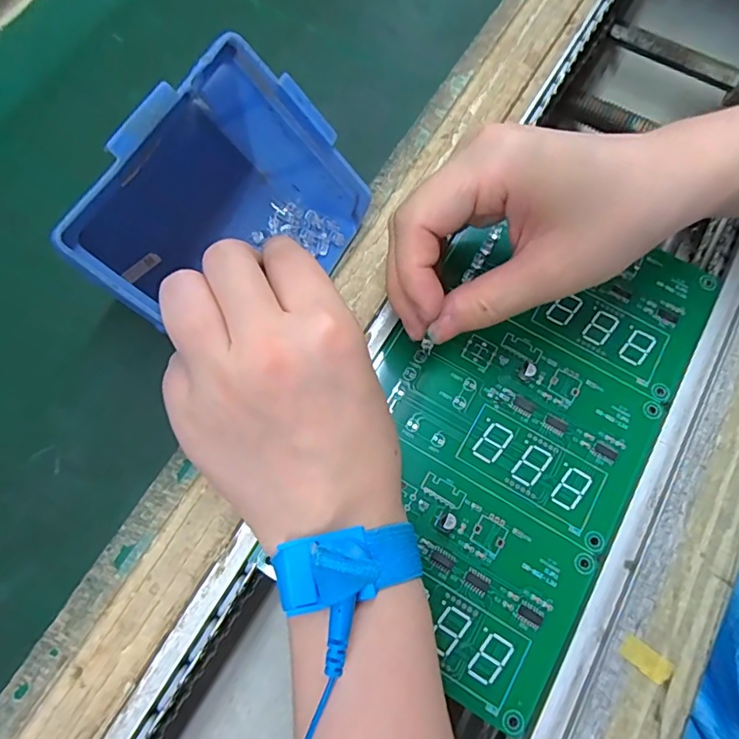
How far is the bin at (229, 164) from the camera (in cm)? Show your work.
Endpoints: (302, 90), (128, 308)
Real span ~ 11.4 cm
Span in pixels = sqrt((302 - 128)**2 + (308 - 90)**2) = 279 px
Focal length ~ 530 px
Distance = focal length * real span / span in pixels = 530 * 11.4 / 279 = 21.7 cm
